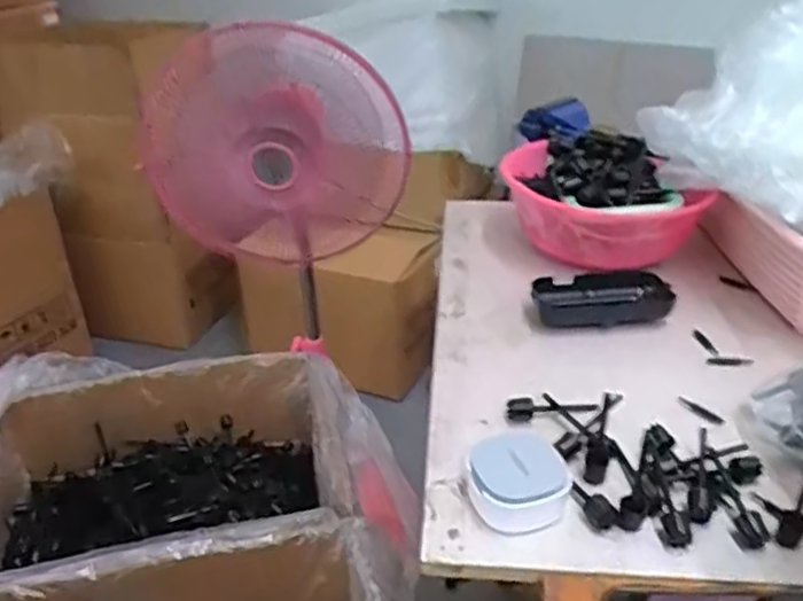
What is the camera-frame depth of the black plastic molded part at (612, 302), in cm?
59.7
